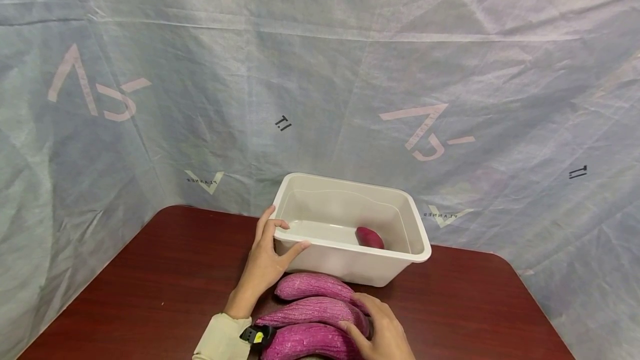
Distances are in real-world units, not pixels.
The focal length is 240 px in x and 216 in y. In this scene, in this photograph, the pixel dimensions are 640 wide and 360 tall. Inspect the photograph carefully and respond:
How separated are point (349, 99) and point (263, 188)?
0.336 meters

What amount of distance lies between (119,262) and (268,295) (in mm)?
345

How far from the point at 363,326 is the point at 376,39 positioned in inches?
20.88

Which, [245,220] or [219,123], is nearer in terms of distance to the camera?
[219,123]

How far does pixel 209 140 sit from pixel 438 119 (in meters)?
0.462

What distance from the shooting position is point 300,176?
22.95 inches

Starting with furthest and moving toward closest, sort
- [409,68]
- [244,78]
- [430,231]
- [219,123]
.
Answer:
[430,231] > [219,123] > [244,78] > [409,68]

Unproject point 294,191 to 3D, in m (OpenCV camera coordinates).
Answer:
(-0.066, 0.033, 0.619)

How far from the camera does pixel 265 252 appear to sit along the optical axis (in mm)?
397

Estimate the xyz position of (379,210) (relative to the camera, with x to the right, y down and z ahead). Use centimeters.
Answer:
(16.1, 9.0, 63.3)

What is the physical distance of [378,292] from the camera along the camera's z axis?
0.552 m

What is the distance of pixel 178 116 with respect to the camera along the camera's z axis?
476 millimetres

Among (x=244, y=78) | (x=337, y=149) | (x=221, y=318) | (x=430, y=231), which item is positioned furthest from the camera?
(x=430, y=231)

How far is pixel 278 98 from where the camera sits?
0.466 m

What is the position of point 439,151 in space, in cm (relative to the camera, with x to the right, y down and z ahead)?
(24.9, -6.6, 49.1)

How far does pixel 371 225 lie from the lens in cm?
68.0

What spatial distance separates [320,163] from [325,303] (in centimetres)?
32.9

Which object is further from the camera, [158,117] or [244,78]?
[158,117]

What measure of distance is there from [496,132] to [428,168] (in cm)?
14.4

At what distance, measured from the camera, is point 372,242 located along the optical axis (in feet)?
2.024

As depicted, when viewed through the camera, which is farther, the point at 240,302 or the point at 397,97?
the point at 397,97

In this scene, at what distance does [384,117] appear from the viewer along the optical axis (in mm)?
449

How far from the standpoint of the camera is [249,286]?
366 mm
